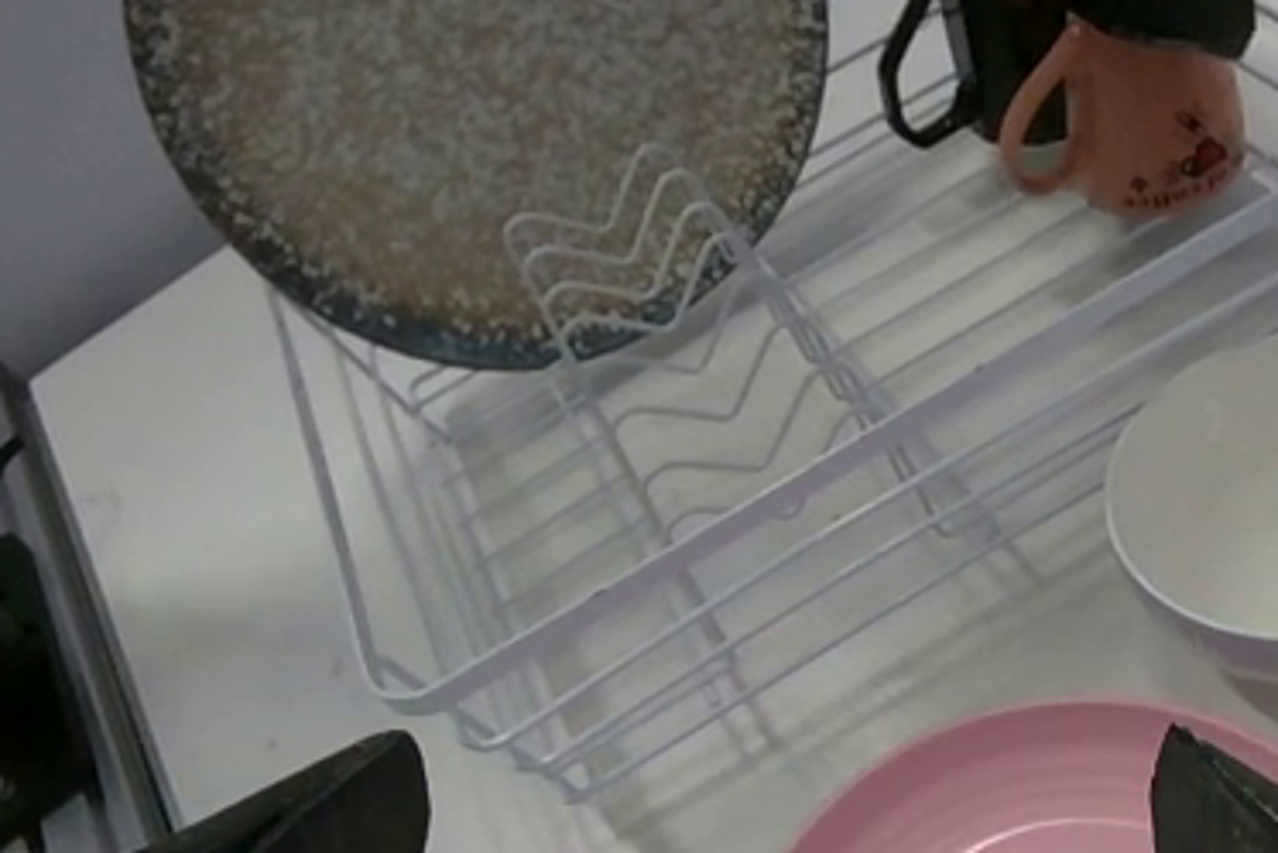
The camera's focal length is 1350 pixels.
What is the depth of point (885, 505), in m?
0.525
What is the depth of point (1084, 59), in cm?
50.0
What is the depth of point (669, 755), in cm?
48.5
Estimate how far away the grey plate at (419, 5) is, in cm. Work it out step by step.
Real size ≈ 27.3 cm
Edge pixels: (138, 77), (824, 77)
Apparent size = 824 − 138 = 686 px
Distance = focal length × real size ÷ apparent size = 1350 × 27.3 ÷ 686 = 53.7 cm
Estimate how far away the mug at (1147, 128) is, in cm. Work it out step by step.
Real size ≈ 9.3 cm
Edge pixels: (1016, 99), (1243, 150)
Apparent size = √((1243 − 1016)² + (150 − 99)²) = 233 px
Distance = focal length × real size ÷ apparent size = 1350 × 9.3 ÷ 233 = 53.9 cm
